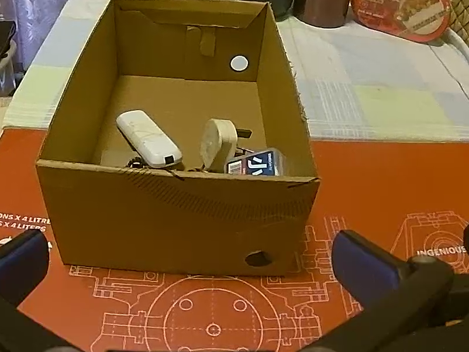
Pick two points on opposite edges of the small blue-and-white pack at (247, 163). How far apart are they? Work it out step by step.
Real size ≈ 5.2 cm
Endpoints: (227, 163), (282, 163)
Size in the image = 282 − 227 = 55 px
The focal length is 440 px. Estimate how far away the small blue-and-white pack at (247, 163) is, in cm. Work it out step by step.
Depth = focal length × real size / size in the image = 440 × 5.2 / 55 = 41.6 cm
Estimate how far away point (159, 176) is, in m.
0.302
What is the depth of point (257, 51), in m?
0.599
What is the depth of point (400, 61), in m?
0.712
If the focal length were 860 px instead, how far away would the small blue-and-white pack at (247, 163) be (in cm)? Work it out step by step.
Depth = focal length × real size / size in the image = 860 × 5.2 / 55 = 81.3 cm
